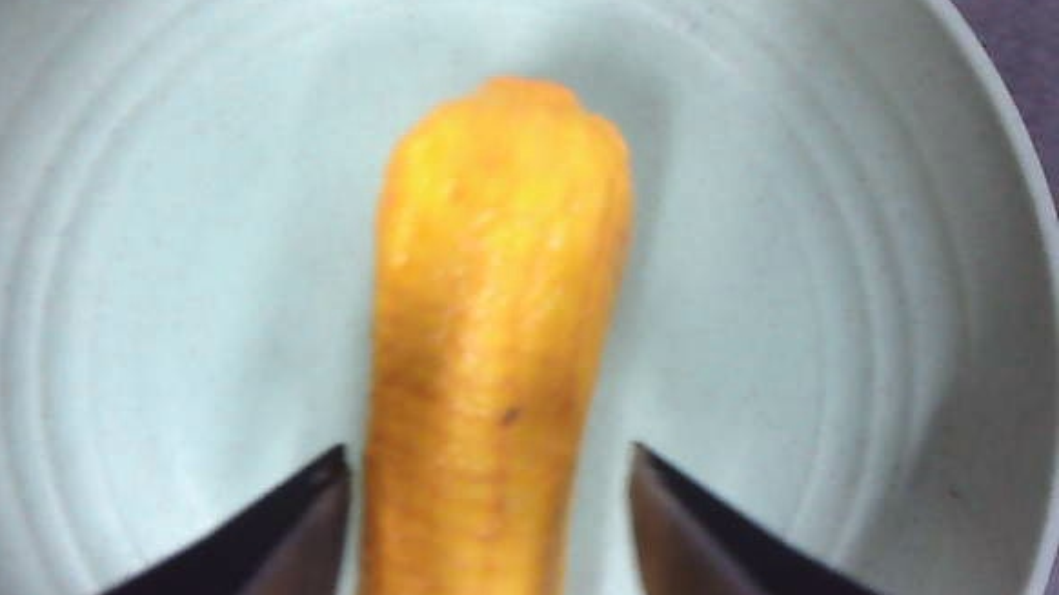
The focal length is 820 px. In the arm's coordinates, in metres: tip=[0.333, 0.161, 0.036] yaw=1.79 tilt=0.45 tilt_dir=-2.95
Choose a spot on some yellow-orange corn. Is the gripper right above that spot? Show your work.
Yellow-orange corn: at (495, 366)
Where the gripper would land: (490, 465)
Error right in the picture ≈ 0.000 m
Error up in the picture ≈ 0.015 m
Picture right, in the arm's axes = (cos(yaw), sin(yaw)) = (cos(1.79), sin(1.79)) = (-0.217, 0.976)
Picture up, in the arm's axes = (-sin(yaw), cos(yaw)) = (-0.976, -0.217)
Move = error right × picture right + error up × picture up = 0.000 × (-0.217, 0.976) + 0.015 × (-0.976, -0.217) = (-0.015, -0.003) m
Target = tip + move = (0.333, 0.161) + (-0.015, -0.003) = (0.318, 0.158) m
Length of the move = √((-0.015)² + (-0.003)²) = 0.015 m
Lined up (within 0.02 m)? 0.015 < 0.02, so yes
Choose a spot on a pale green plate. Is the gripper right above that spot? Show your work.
Pale green plate: at (133, 237)
Where the gripper would land: (490, 465)
Error right in the picture ≈ -0.067 m
Error up in the picture ≈ 0.040 m
Picture right, in the arm's axes = (cos(yaw), sin(yaw)) = (cos(1.79), sin(1.79)) = (-0.217, 0.976)
Picture up, in the arm's axes = (-sin(yaw), cos(yaw)) = (-0.976, -0.217)
Move = error right × picture right + error up × picture up = -0.067 × (-0.217, 0.976) + 0.040 × (-0.976, -0.217) = (-0.025, -0.074) m
Target = tip + move = (0.333, 0.161) + (-0.025, -0.074) = (0.308, 0.087) m
Length of the move = √((-0.025)² + (-0.074)²) = 0.078 m
Lined up (within 0.02 m)? 0.078 ≥ 0.02, so no
